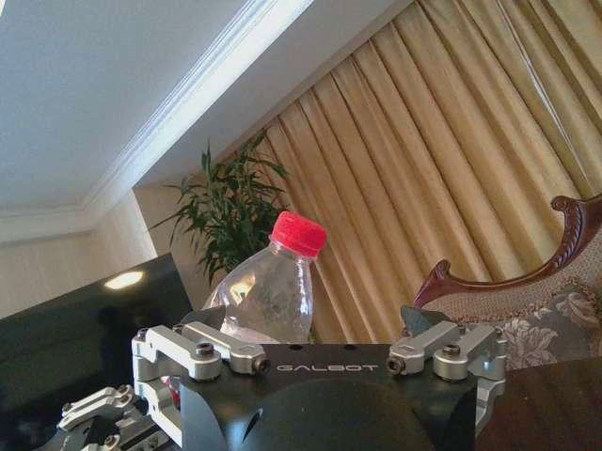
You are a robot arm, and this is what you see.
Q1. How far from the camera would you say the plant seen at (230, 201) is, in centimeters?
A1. 228.5 centimeters

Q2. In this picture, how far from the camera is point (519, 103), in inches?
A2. 77.0 inches

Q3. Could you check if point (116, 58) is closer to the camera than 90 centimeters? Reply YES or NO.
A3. NO

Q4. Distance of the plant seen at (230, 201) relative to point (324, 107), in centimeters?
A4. 100.7 centimeters

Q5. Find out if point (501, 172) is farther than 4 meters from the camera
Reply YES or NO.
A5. NO

